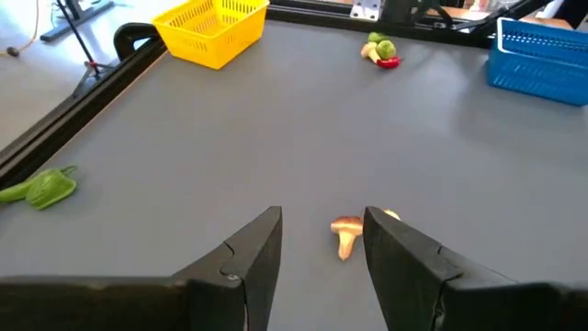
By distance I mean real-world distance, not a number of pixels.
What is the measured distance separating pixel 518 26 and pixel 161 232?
572 millimetres

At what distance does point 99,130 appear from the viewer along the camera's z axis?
13.56 inches

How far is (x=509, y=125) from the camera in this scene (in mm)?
374

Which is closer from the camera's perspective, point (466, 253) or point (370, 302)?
point (370, 302)

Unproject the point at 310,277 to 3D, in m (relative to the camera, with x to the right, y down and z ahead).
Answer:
(0.011, 0.088, 0.240)

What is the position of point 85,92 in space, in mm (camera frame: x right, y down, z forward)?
(-261, -94, 365)

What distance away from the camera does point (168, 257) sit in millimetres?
246

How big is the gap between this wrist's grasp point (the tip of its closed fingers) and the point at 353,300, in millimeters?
149

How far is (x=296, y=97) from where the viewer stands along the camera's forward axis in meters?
0.396

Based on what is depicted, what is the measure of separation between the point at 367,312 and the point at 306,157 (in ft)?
0.538

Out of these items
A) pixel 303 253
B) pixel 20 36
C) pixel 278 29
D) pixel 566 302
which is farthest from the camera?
pixel 20 36

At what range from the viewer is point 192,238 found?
0.259 metres

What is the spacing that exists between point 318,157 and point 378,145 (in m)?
0.074

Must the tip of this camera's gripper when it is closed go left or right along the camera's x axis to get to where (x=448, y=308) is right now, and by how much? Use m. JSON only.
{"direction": "right", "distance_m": 0.018}

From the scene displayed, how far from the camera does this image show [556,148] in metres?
0.349

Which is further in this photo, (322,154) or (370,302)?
(322,154)

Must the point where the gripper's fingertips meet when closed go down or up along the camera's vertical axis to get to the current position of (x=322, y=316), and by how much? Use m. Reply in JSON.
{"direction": "down", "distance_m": 0.091}

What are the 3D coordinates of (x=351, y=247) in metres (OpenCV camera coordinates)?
(0.046, 0.067, 0.252)

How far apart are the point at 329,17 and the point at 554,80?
1.158 ft

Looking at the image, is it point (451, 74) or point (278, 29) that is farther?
point (278, 29)

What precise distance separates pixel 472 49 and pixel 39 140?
2.055ft

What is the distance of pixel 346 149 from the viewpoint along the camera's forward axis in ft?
1.103

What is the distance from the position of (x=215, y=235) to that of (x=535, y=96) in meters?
0.468

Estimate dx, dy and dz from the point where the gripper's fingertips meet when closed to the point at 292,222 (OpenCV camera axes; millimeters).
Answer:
(-14, 30, 163)

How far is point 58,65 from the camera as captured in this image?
76.11 inches

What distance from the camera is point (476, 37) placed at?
0.498 metres

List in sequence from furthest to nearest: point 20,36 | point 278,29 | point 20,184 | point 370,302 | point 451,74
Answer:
1. point 20,36
2. point 278,29
3. point 451,74
4. point 20,184
5. point 370,302
